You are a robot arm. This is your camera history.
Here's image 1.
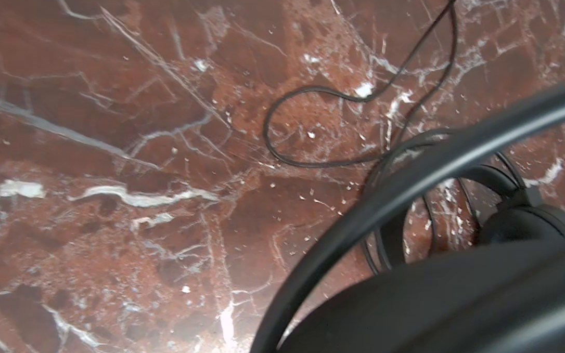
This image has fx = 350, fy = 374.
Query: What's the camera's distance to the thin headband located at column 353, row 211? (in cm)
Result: 6.8 cm
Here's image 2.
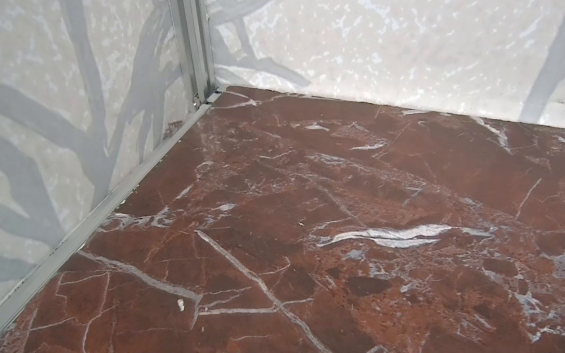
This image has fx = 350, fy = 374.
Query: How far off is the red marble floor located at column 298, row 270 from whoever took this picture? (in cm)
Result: 23.6 cm
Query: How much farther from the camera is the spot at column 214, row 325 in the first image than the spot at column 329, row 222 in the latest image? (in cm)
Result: 4.2 cm
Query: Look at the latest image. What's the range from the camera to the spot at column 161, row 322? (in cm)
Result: 20.4 cm
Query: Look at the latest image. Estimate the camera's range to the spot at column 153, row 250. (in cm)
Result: 24.9 cm
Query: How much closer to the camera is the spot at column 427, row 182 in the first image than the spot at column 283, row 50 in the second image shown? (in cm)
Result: 39.4 cm
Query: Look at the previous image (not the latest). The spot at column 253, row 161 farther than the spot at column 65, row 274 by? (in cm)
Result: 7.1 cm
